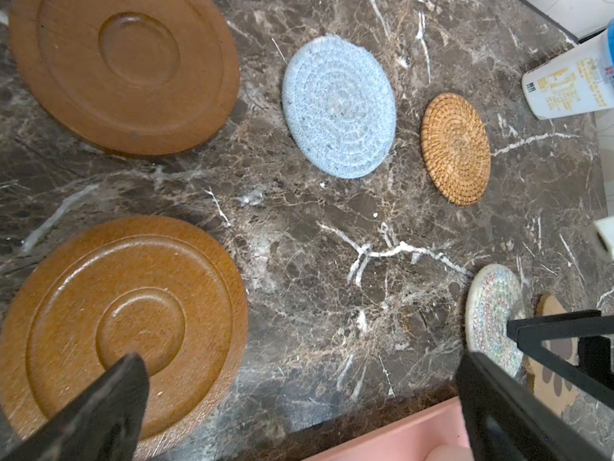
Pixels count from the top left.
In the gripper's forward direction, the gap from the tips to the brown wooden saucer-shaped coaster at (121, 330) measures 5 cm.
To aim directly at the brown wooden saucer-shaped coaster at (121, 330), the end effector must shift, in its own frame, down.
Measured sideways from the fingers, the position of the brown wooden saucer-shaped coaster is 9 cm to the left.
